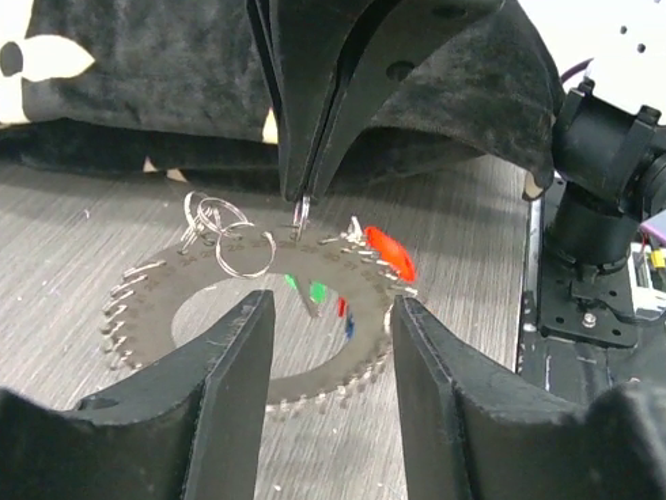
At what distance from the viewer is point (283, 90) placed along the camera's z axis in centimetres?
15.6

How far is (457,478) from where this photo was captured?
63 mm

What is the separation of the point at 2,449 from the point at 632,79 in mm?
385

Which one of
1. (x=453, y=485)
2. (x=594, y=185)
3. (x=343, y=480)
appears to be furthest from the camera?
(x=594, y=185)

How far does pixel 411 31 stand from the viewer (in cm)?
13.0

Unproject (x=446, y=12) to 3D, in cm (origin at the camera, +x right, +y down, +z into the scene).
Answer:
(2.6, -5.4, 12.0)

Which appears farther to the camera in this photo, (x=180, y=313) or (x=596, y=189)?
(x=180, y=313)

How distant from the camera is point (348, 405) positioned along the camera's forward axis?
13.94 inches

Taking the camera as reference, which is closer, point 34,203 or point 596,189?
point 596,189

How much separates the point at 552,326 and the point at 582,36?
41.6 cm

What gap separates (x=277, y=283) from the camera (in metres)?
0.434

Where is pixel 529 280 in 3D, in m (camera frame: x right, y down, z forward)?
(0.162, 0.025, 0.438)

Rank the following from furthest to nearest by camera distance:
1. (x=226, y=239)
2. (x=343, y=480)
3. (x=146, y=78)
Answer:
(x=146, y=78) → (x=343, y=480) → (x=226, y=239)

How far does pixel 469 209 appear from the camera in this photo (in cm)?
50.3

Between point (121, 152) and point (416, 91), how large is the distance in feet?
0.907

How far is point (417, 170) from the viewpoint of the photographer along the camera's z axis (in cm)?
47.6

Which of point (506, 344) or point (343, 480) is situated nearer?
point (343, 480)

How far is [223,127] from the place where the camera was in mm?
430

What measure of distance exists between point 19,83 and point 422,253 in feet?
1.204

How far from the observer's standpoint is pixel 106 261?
1.487ft

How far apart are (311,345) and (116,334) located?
7.19 inches

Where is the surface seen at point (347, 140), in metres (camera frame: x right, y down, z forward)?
(0.005, -0.037, 0.179)

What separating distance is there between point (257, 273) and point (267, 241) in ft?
0.055
